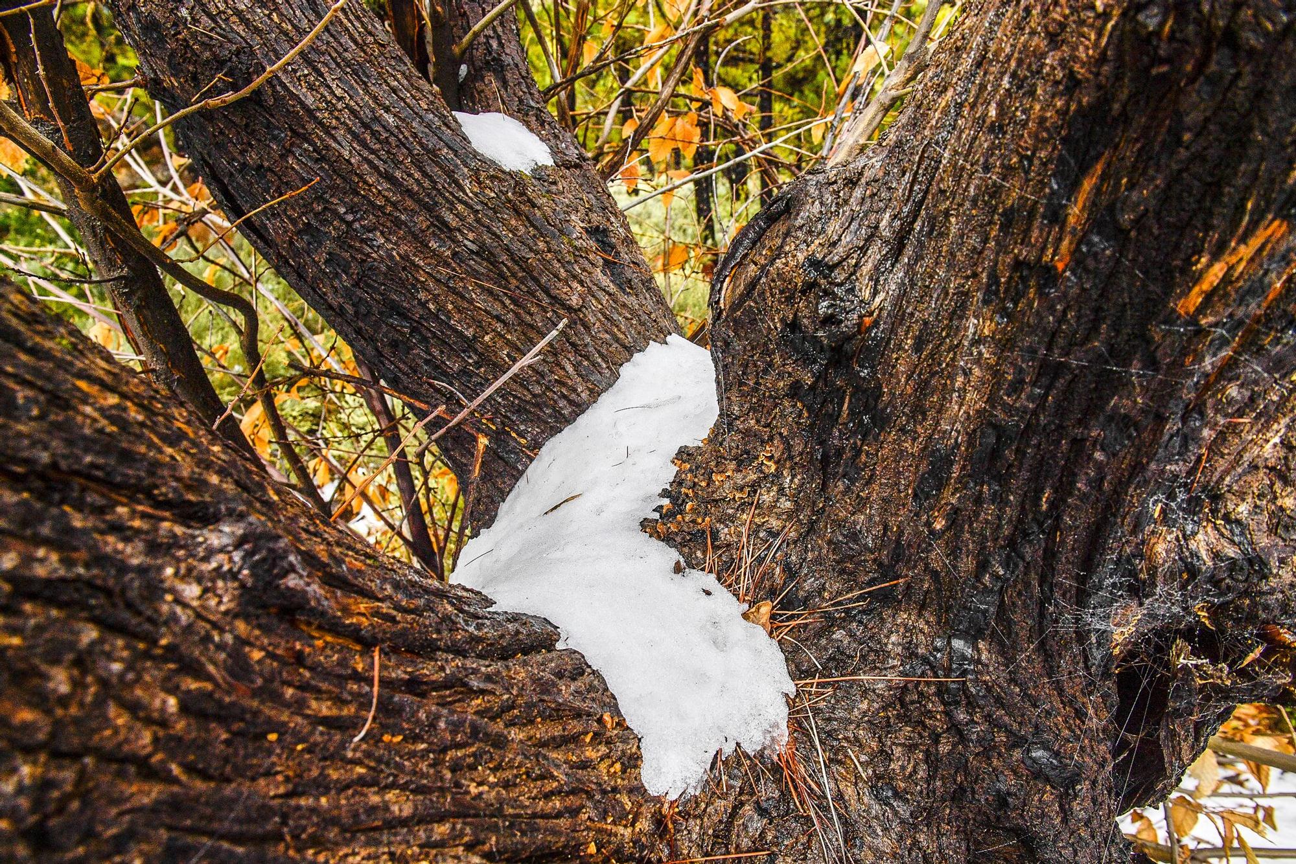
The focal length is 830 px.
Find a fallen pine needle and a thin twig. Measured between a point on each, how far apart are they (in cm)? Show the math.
Fallen pine needle: pixel (872, 679), depth: about 46.3 cm
Thin twig: pixel (456, 417), depth: about 50.4 cm
Offset across the image: about 28.1 cm
Depth offset = 50.4 - 46.3 = 4.1 cm
Distance = sqrt(offset across the image^2 + depth offset^2) = sqrt(28.1^2 + 4.1^2) = 28.4 cm
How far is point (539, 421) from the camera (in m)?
0.61
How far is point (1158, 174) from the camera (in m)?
0.31
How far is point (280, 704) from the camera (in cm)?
31.9
